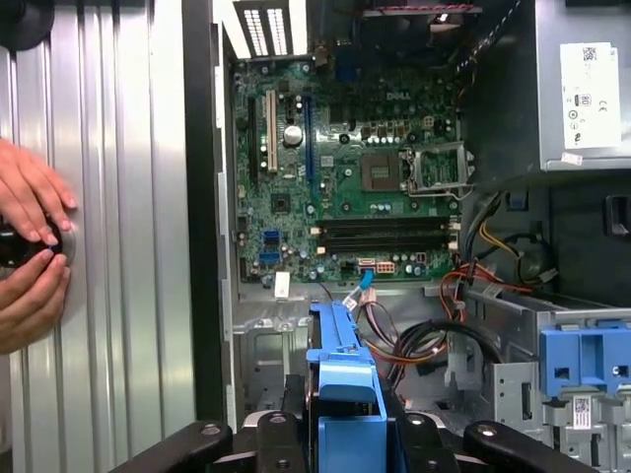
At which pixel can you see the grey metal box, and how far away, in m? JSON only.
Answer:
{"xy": [549, 99], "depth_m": 0.289}

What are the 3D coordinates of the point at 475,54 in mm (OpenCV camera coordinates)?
(162, -190, 392)

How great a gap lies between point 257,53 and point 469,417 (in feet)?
1.483

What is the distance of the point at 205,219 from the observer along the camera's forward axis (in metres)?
0.275

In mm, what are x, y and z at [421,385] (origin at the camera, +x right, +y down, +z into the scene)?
(123, 167, 449)

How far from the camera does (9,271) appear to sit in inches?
15.92

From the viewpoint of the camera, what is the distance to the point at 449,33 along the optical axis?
12.58 inches

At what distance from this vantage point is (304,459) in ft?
0.286

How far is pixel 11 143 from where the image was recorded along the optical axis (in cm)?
43.1

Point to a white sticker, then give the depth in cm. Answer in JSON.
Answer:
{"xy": [591, 94], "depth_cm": 28.9}

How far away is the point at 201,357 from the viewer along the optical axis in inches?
10.83

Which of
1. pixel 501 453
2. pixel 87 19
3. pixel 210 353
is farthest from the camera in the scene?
pixel 87 19

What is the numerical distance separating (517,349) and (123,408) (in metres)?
0.425

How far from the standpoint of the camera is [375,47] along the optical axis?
34.5cm

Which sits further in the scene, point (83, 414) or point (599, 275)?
point (83, 414)

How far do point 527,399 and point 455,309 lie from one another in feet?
0.454

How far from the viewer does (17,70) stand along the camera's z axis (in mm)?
446

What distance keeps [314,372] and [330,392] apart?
1.6cm

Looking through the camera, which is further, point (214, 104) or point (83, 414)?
point (83, 414)

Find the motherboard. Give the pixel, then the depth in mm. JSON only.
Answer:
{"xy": [345, 188], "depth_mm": 433}
